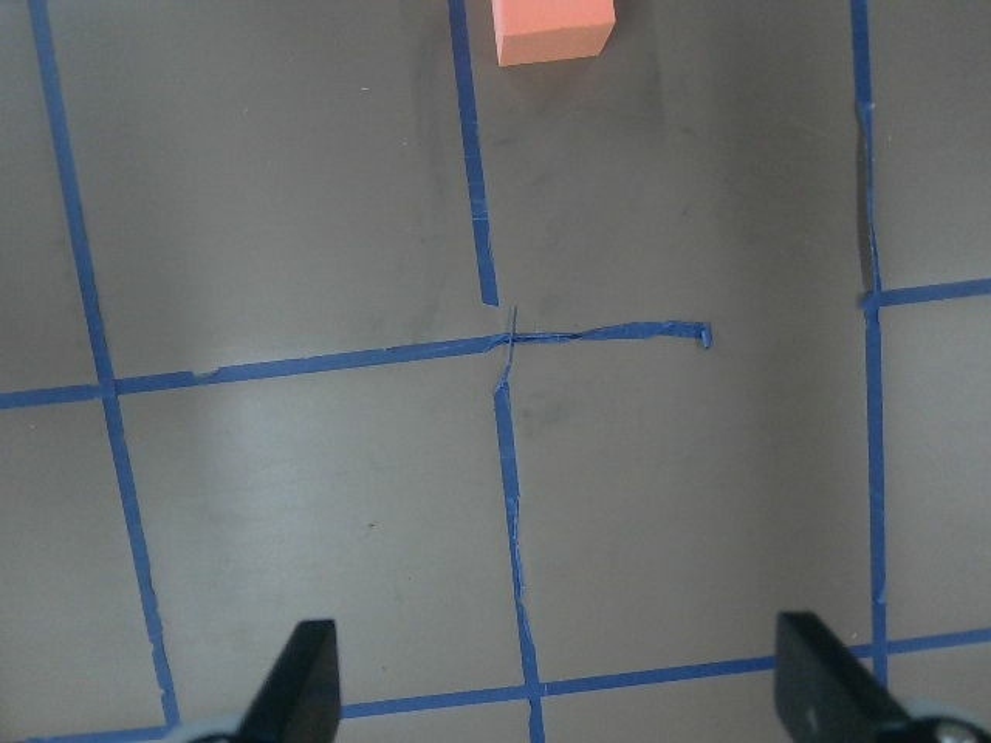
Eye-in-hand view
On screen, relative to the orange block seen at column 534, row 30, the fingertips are lower.
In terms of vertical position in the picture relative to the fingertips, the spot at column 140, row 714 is further down.
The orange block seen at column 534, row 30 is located 12 inches from the end effector's fingertips.
